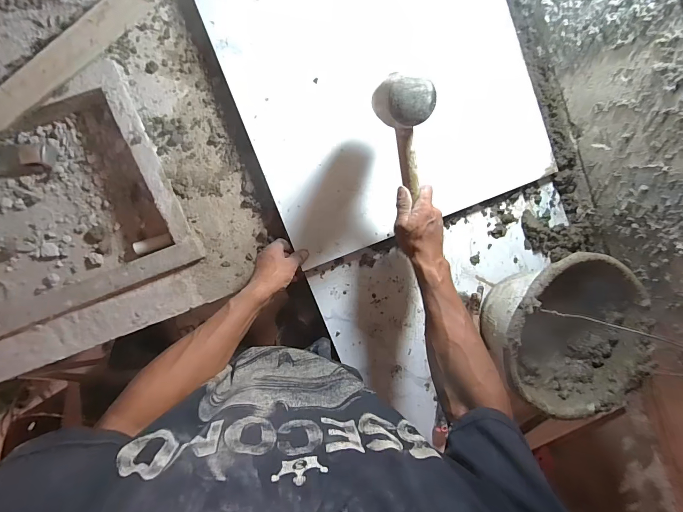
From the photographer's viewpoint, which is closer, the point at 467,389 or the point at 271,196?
the point at 467,389

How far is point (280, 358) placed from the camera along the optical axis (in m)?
0.480

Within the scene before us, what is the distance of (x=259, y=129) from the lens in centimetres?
56.6

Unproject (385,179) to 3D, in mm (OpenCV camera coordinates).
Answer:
(76, -131, 588)

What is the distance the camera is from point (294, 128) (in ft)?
1.873

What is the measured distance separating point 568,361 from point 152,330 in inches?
52.60

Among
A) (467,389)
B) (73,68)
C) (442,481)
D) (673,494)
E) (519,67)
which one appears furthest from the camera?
(673,494)

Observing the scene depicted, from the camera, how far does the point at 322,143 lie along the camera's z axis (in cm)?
57.4

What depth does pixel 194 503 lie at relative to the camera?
0.727ft

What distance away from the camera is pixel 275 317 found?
104.4 cm

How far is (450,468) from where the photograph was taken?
11.50 inches

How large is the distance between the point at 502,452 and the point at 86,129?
2.542 ft

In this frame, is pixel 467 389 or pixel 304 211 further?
pixel 304 211

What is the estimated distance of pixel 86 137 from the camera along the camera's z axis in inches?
23.52

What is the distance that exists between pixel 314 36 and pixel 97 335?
626 mm

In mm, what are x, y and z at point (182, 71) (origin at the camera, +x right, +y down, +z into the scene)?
(-266, -309, 571)

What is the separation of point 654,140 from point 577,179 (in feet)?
0.473

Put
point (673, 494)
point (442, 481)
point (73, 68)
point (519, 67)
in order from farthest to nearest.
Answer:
point (673, 494)
point (519, 67)
point (73, 68)
point (442, 481)

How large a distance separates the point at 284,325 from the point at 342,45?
0.764 metres

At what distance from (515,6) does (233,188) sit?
1.921 feet

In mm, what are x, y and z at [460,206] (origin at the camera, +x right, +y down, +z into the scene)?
(211, -88, 607)

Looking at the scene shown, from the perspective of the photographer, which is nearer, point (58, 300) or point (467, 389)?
point (467, 389)

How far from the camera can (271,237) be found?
59.9cm
